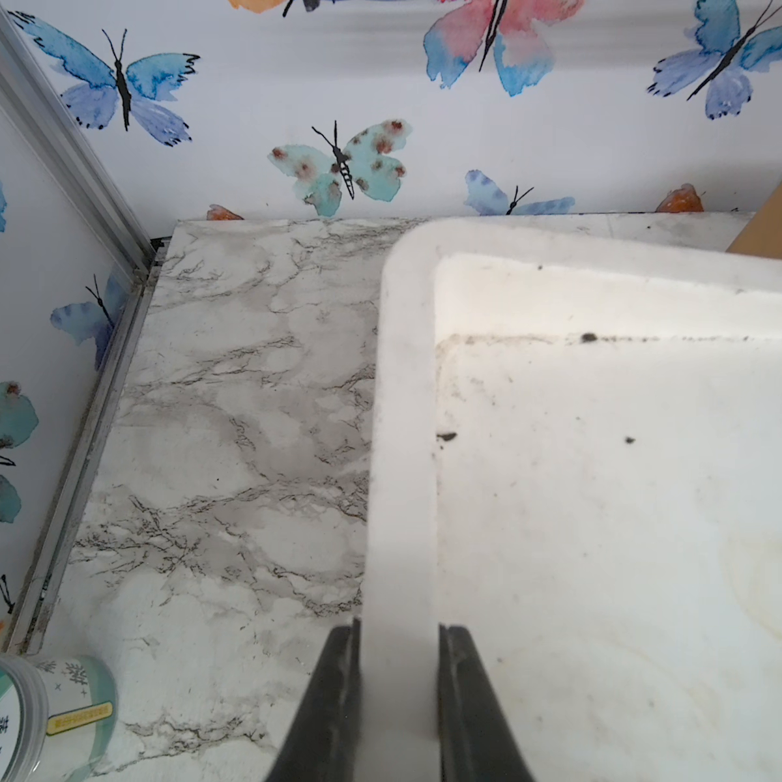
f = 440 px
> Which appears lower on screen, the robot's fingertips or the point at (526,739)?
In the 2D image, the point at (526,739) appears lower than the robot's fingertips.
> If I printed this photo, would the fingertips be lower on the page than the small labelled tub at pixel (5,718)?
No.
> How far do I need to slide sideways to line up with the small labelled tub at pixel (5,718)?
21.0 centimeters to the left or so.
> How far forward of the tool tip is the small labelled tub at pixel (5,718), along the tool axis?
The small labelled tub at pixel (5,718): 7.6 centimeters.
